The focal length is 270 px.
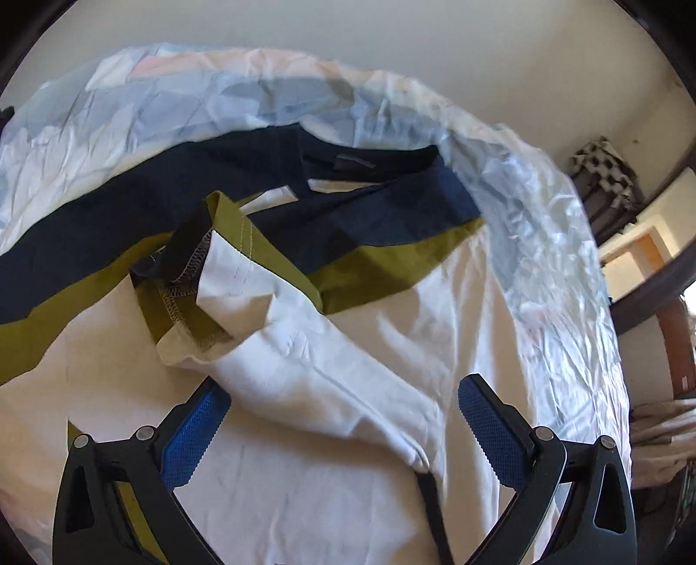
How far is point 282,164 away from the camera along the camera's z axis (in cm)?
19.4

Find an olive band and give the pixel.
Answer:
(374, 270)

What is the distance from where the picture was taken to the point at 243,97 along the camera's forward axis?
0.190 metres

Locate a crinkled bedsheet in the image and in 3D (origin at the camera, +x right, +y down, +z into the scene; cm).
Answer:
[544,244], at (33.0, -8.7, 35.3)

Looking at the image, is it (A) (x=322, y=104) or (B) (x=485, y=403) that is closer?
(B) (x=485, y=403)

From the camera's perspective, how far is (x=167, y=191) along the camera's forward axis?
146 mm

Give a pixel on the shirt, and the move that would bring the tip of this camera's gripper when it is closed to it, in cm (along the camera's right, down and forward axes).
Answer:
(331, 435), offset (-0.8, 4.0, 0.1)

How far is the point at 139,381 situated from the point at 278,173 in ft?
0.583

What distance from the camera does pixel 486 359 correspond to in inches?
7.68

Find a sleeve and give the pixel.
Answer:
(279,343)

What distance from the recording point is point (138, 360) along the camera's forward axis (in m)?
0.115

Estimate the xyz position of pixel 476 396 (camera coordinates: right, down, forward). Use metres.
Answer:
(0.048, 0.037, 0.087)

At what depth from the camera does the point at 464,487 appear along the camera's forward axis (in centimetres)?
13.4

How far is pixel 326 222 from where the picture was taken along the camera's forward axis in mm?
183

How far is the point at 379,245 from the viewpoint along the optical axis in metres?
0.189

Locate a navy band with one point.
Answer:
(131, 209)

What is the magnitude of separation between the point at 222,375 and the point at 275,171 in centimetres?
16.3

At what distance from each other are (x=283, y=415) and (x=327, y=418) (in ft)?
0.071

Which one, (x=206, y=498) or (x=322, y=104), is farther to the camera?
(x=322, y=104)

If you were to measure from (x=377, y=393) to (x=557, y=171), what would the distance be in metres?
0.607

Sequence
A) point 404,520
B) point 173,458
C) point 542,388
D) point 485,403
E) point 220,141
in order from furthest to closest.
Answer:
1. point 542,388
2. point 220,141
3. point 404,520
4. point 485,403
5. point 173,458

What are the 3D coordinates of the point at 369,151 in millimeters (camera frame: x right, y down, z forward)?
(23, -146, 242)
